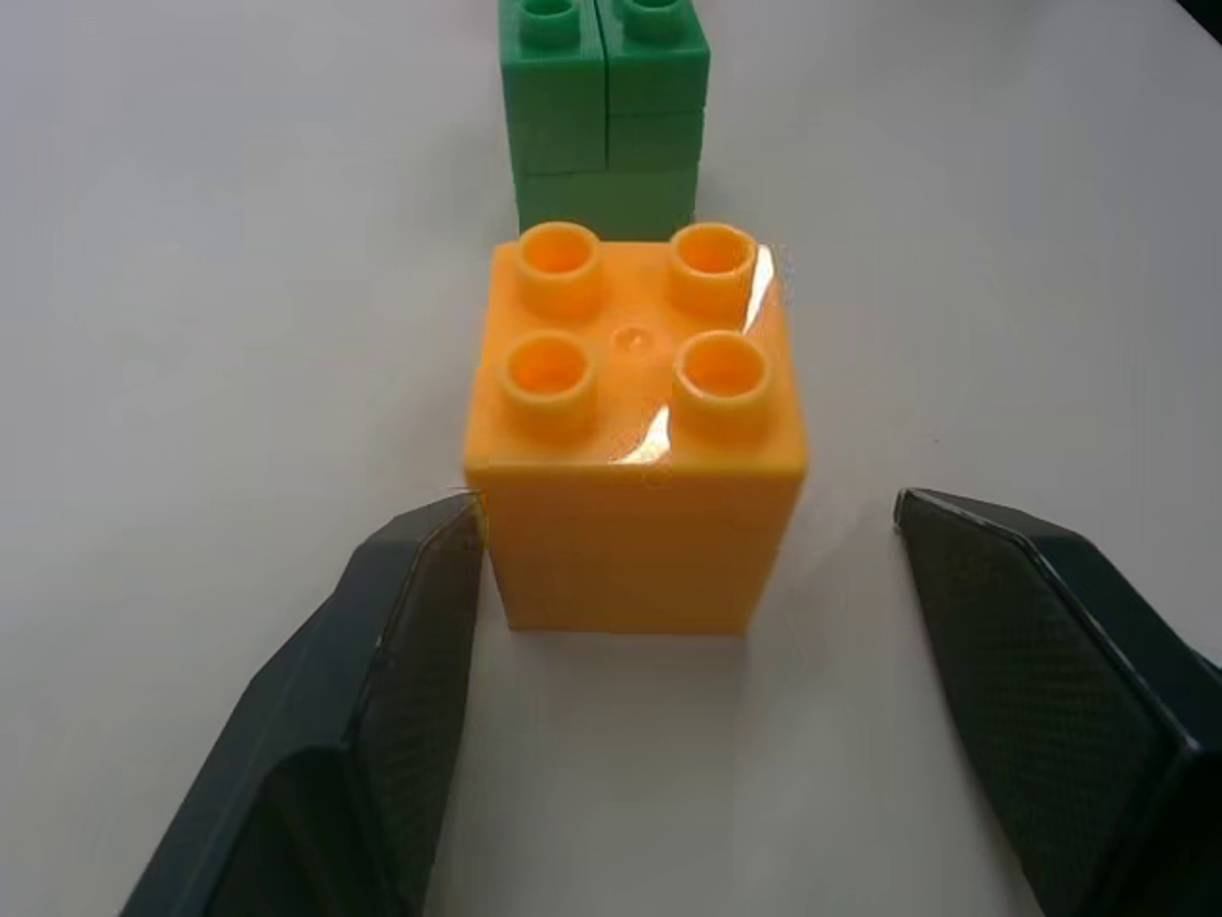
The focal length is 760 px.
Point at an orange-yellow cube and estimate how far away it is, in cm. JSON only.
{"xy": [634, 453], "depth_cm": 7.3}
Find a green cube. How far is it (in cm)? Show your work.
Position in the image: (655, 42)
Opposite edges: (606, 57), (709, 53)
Size in pixels = sqrt((709 - 606)^2 + (57 - 53)^2) = 103 px
Physical size ≈ 1.5 cm
Depth = focal length * physical size / size in pixels = 760 * 1.5 / 103 = 11.1 cm
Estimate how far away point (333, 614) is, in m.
0.068
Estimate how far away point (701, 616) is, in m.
0.092
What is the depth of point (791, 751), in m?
0.088
